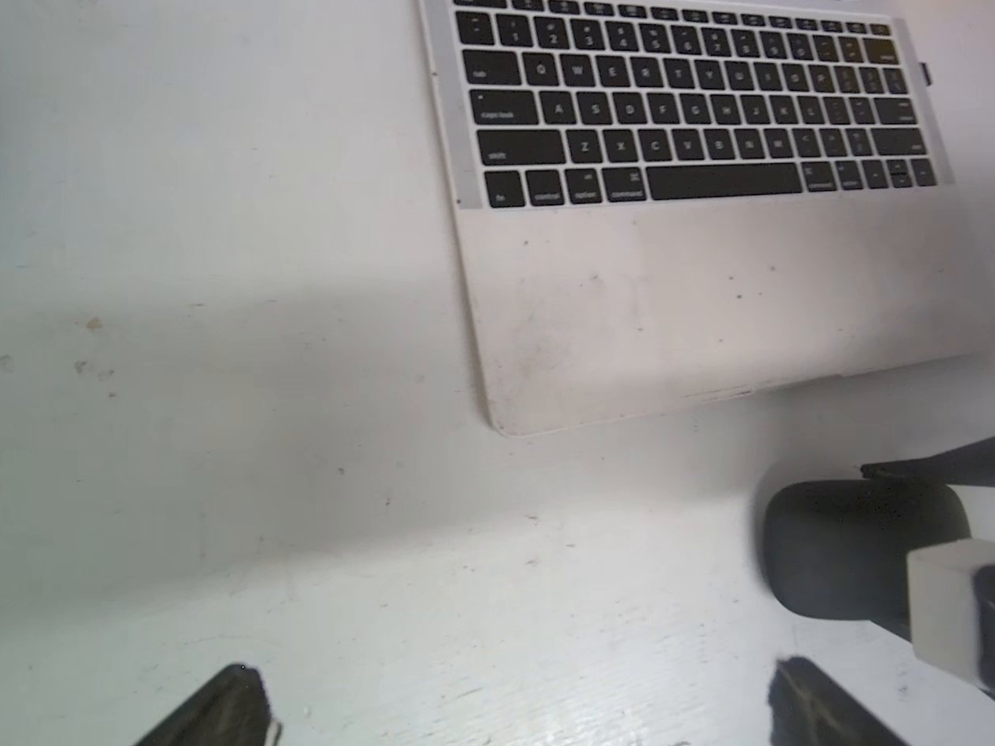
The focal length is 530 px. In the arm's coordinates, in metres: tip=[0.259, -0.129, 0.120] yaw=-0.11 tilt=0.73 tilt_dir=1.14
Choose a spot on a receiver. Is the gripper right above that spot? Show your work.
Receiver: pixel (927, 73)
Spot straight below the gripper: (441, 595)
Gap right in the picture ≈ 0.291 m
Gap up in the picture ≈ 0.276 m
Picture right, in the arm's axes = (cos(yaw), sin(yaw)) = (cos(-0.11), sin(-0.11)) = (0.994, -0.110)
Picture up, in the arm's axes = (-sin(yaw), cos(yaw)) = (0.110, 0.994)
Move = gap right * picture right + gap up * picture up = 0.291 * (0.994, -0.110) + 0.276 * (0.110, 0.994) = (0.320, 0.242) m
Target = tip + move = (0.259, -0.129) + (0.320, 0.242) = (0.579, 0.113) m
Length of the move = sqrt(0.320^2 + 0.242^2) = 0.401 m
Lined up (within 0.02 m)? 0.401 >= 0.02, so no
